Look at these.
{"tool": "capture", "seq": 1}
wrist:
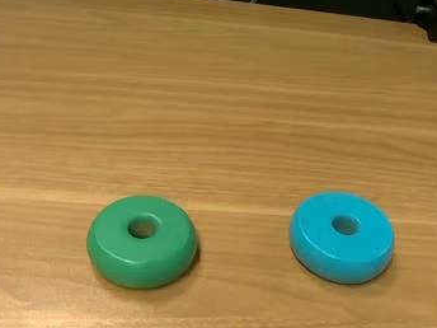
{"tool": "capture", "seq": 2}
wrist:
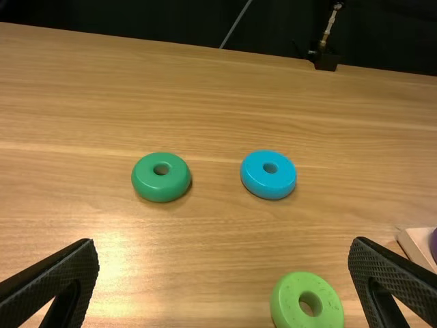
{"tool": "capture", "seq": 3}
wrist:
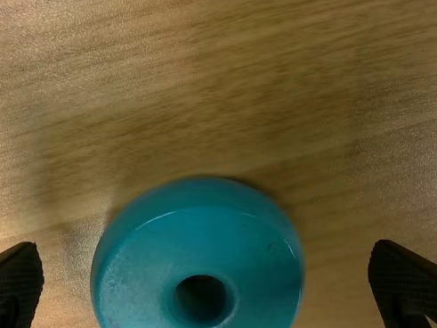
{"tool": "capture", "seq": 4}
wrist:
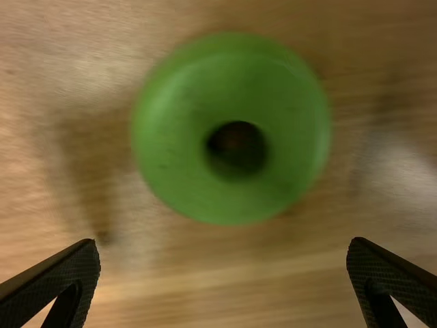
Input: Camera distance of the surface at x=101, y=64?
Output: About 0.070 metres.
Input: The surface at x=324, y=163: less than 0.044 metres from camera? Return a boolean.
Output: false
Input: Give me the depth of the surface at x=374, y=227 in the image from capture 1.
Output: 0.282 metres, roughly.
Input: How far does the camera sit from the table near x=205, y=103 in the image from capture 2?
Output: Estimated at 0.402 metres.
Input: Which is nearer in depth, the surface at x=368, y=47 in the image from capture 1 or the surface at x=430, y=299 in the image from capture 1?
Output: That would be the surface at x=430, y=299 in the image from capture 1.
